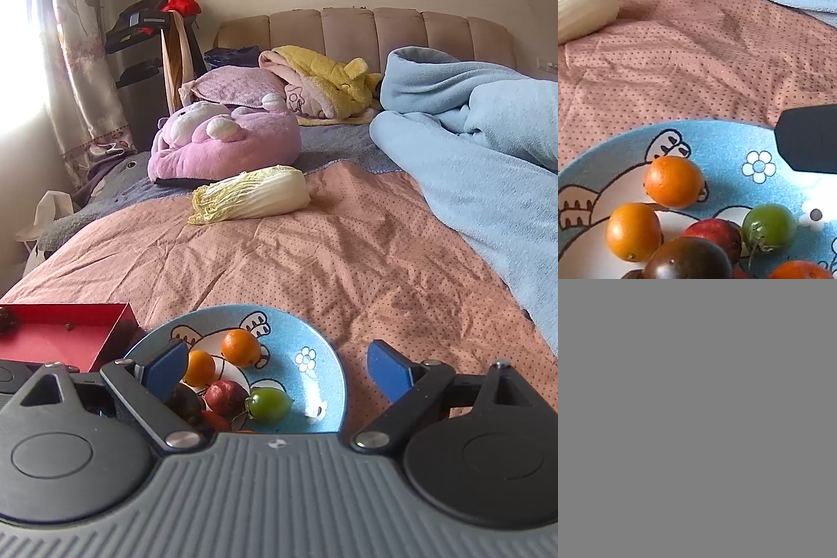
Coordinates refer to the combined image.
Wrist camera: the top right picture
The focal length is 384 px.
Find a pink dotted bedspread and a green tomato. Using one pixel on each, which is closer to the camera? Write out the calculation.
Pink dotted bedspread: at (691, 67), depth ≈ 34.3 cm
Green tomato: at (769, 224), depth ≈ 20.0 cm
Comparison: 20.0 < 34.3
Closer: green tomato
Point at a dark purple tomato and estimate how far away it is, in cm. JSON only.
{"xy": [688, 278], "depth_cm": 13.3}
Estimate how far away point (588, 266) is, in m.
0.210
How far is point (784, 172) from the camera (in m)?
0.245
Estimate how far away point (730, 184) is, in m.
0.252
